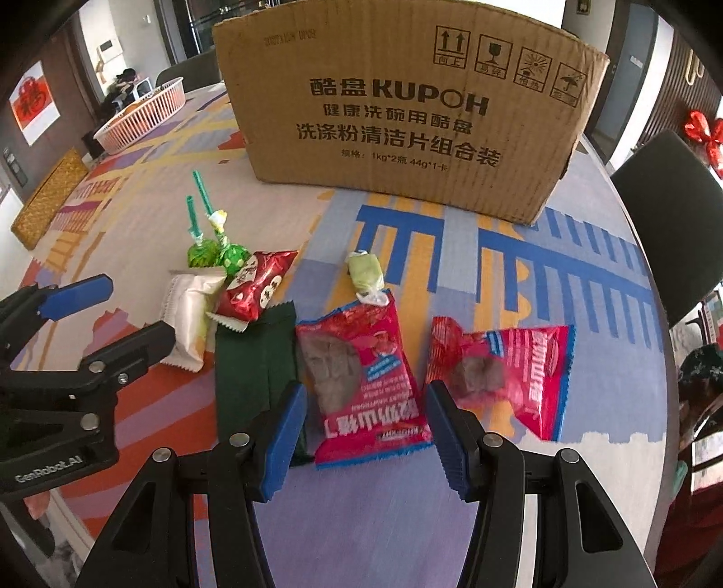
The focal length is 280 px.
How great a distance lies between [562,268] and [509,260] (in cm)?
4.8

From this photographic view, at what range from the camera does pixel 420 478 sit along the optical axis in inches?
4.57

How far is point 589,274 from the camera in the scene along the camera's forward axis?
0.542ft

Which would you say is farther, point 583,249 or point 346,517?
point 583,249

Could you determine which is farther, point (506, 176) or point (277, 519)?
point (506, 176)

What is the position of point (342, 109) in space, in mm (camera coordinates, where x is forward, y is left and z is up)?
(137, 14, 123)

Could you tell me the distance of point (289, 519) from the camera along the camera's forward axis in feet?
0.35

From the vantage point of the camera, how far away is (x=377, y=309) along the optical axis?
0.14 metres

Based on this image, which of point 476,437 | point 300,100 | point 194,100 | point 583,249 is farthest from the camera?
point 194,100

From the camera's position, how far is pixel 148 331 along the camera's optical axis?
96 millimetres

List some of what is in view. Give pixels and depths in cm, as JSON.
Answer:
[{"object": "small shiny red packet", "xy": [255, 285], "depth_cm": 14.6}, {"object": "red-pink snack bag", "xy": [362, 380], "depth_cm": 12.4}, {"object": "dark green flat packet", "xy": [253, 367], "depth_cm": 13.6}, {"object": "cardboard box", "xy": [407, 113], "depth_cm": 13.1}, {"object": "pale green wrapped candy", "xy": [366, 274], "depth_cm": 15.2}]

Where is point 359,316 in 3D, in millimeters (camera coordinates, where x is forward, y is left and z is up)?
(143, 3, -2)

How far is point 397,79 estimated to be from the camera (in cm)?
11.2

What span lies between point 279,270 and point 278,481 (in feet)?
0.38

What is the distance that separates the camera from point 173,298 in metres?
0.14

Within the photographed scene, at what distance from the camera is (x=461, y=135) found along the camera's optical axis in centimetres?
13.5

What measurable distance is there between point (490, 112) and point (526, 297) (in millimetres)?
116

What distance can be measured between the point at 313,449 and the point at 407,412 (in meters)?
0.05
